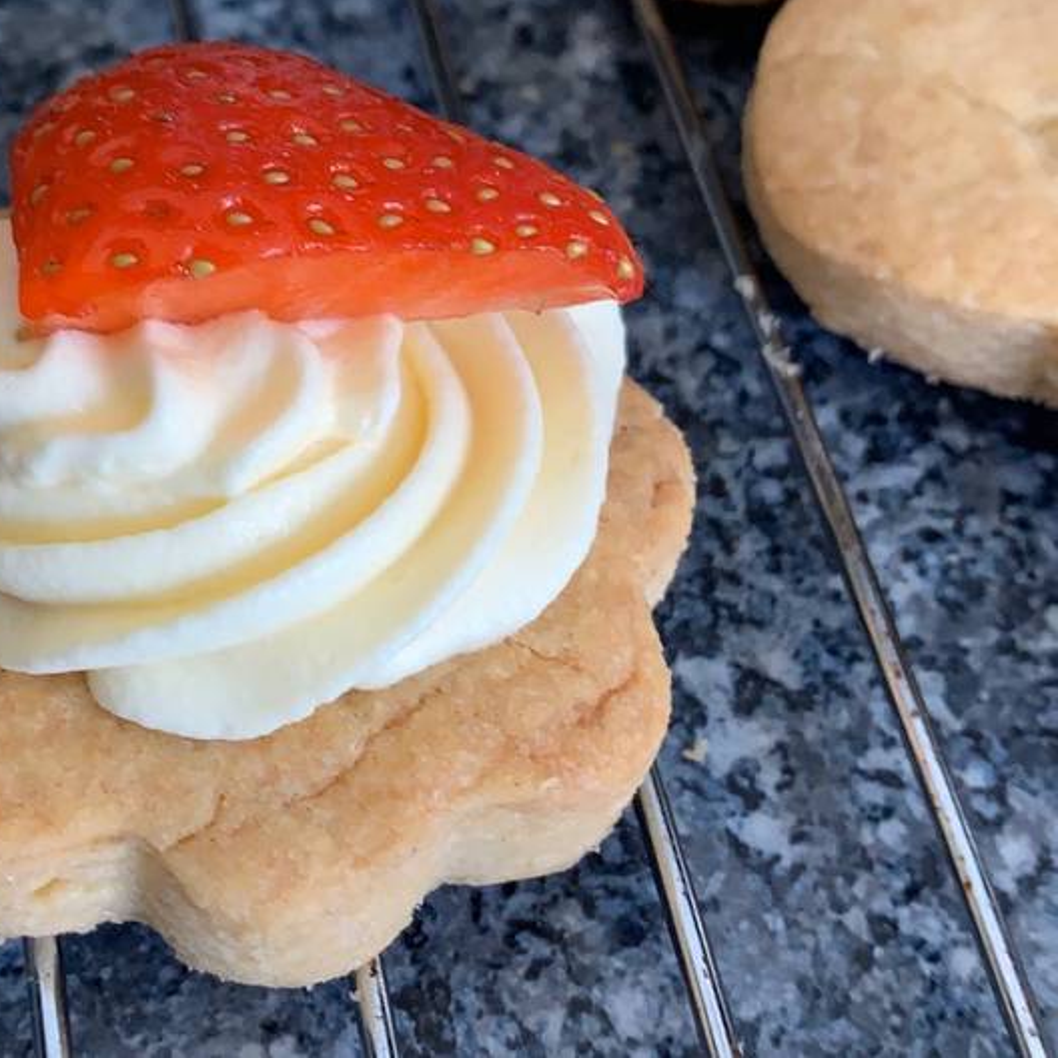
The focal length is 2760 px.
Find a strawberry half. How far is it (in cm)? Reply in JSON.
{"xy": [287, 201], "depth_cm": 18.1}
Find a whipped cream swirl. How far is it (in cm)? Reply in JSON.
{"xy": [245, 485], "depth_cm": 18.0}
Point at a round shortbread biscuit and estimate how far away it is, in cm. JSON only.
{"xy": [269, 800], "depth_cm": 18.2}
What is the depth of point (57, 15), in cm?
25.3
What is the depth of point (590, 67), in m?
0.251
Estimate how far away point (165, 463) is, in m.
0.181
